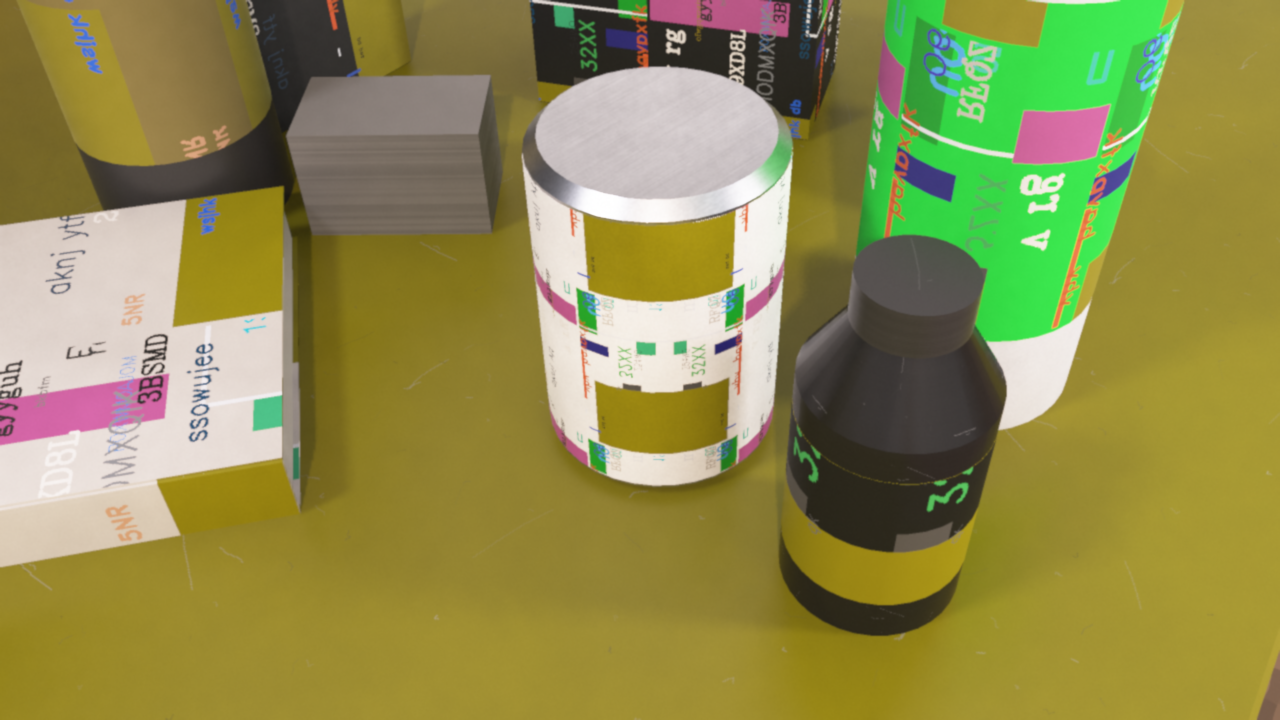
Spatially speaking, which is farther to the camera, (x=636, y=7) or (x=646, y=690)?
(x=636, y=7)

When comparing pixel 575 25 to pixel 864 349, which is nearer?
pixel 864 349

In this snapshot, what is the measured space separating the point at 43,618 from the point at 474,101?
235mm

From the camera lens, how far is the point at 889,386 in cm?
27.9

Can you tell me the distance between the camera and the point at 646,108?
0.331 m

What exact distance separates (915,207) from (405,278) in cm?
20.2

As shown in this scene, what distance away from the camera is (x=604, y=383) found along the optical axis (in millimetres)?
343

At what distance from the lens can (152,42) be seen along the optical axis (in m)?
0.411

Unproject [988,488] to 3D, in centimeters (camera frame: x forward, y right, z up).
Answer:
(37.1, 10.9, -4.0)

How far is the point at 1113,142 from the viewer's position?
1.044ft

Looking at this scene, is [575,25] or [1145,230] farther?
[575,25]

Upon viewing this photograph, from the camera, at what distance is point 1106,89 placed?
30.3 cm

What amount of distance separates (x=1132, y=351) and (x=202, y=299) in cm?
32.2

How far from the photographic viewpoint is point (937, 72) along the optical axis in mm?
313

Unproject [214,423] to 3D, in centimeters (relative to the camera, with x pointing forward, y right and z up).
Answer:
(36.4, -13.0, -1.9)

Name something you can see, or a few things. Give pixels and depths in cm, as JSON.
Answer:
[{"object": "bottle", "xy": [890, 441], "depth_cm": 28.1}]

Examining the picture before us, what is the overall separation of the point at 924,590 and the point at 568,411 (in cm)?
11.8

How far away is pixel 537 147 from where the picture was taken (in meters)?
0.318
